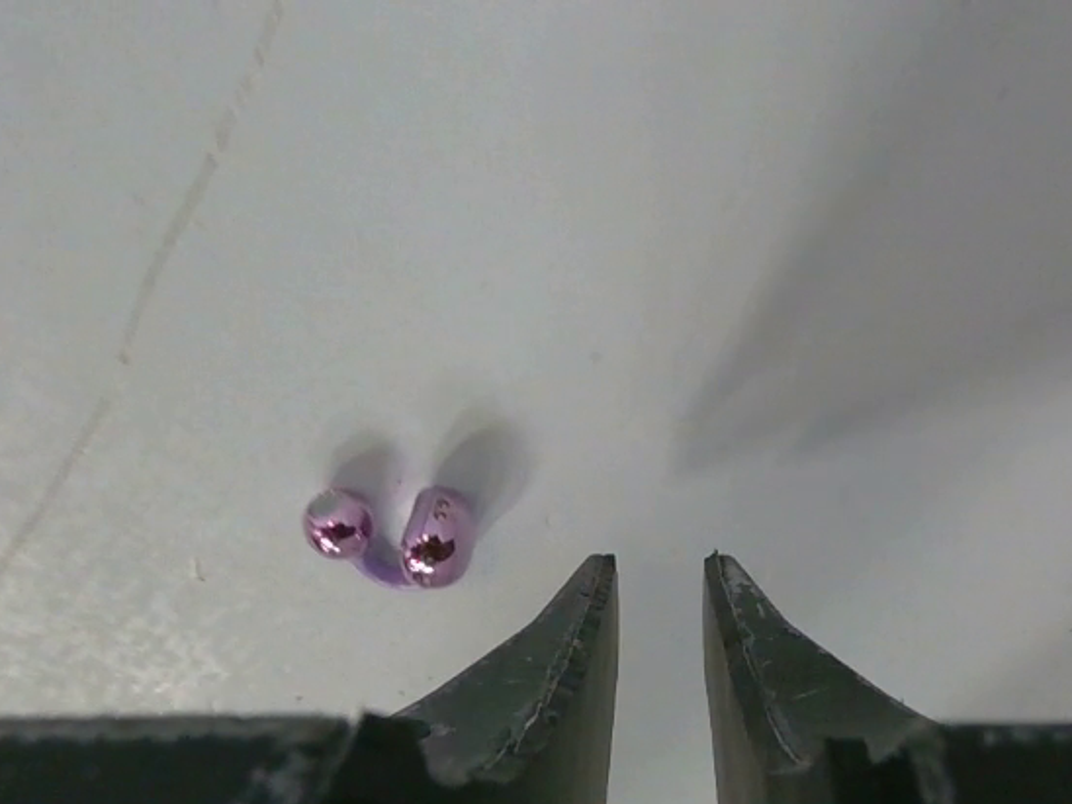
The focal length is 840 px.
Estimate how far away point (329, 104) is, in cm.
12.4
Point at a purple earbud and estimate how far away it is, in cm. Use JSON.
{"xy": [427, 562], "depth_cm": 15.7}
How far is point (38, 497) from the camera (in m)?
0.147
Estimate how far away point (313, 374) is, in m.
0.144
